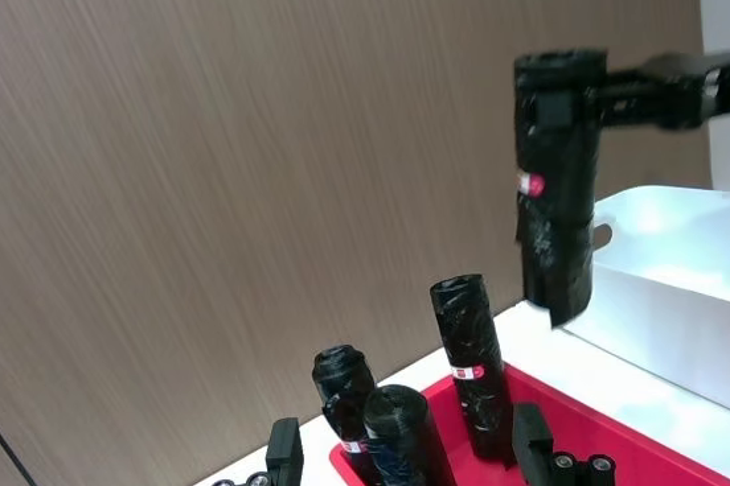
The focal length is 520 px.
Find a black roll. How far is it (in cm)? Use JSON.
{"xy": [405, 445], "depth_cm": 29.5}
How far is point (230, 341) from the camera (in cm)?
54.7
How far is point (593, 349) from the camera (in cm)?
57.0
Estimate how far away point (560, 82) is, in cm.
26.6
